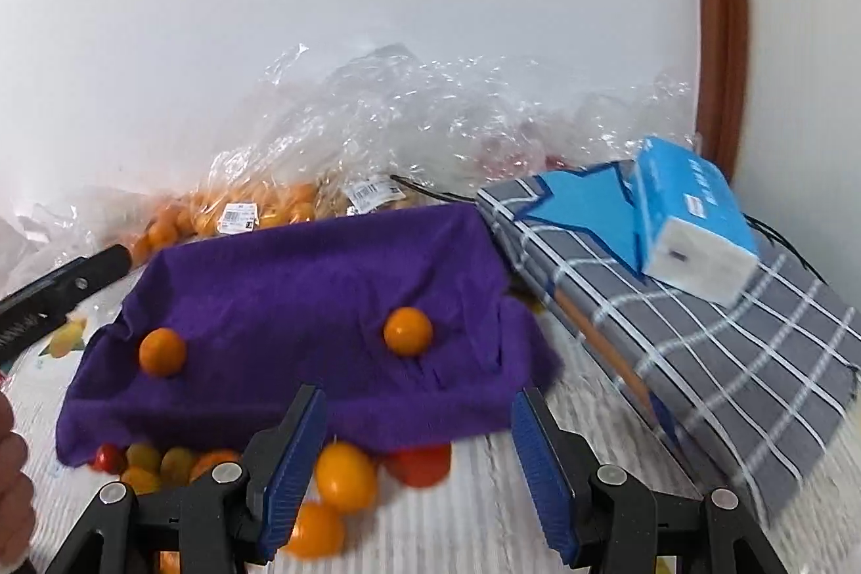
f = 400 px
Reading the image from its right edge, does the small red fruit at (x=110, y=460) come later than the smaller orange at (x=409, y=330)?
yes
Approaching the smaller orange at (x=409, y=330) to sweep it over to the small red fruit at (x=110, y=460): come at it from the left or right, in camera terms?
right
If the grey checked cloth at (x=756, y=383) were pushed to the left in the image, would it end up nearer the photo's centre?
yes
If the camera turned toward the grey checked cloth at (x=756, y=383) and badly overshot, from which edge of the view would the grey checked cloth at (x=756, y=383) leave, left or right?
left
